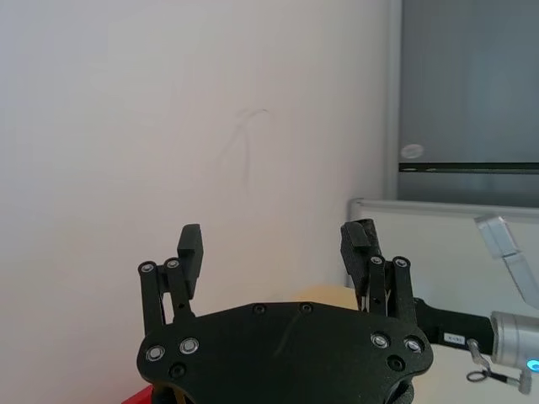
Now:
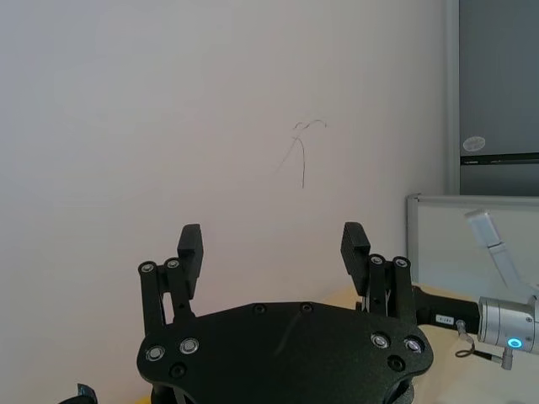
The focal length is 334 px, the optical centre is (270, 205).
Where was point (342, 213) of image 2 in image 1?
[286, 215]
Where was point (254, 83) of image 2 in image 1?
[193, 55]
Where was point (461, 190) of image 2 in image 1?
[398, 196]
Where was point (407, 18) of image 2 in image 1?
[356, 16]
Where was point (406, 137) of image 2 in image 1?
[351, 139]
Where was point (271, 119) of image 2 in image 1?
[211, 101]
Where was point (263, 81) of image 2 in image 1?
[203, 54]
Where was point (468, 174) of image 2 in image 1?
[405, 181]
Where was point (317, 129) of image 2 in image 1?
[262, 119]
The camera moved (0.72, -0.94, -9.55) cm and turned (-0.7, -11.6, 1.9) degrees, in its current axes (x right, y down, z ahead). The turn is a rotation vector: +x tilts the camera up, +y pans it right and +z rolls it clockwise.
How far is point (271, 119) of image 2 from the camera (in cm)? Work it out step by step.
Match in image 1: (211, 101)
Lens distortion: small
Corrected for the turn = (211, 101) rotated by (0.7, 11.6, -1.9) degrees = (276, 99)
Disparity in y = 99 − 119 = -20 px
Pixels from centre = 99 − 205 = -106 px
Depth = (focal length × move down − pixels from centre × move ahead) / disparity = (334 × (-0.94) − (-106) × (-9.55)) / (-20) = (-313.96 − 1012.3) / (-20) = -1326.26 / (-20) = 66.3 cm
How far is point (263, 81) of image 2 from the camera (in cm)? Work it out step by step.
Match in image 1: (203, 54)
Lens distortion: small
Corrected for the turn = (203, 54) rotated by (0.7, 11.6, -1.9) degrees = (266, 53)
Disparity in y = 53 − 81 = -28 px
Pixels from centre = 53 − 205 = -152 px
Depth = (focal length × move down − pixels from centre × move ahead) / disparity = (334 × (-0.94) − (-152) × (-9.55)) / (-28) = (-313.96 − 1451.6) / (-28) = -1765.56 / (-28) = 63.1 cm
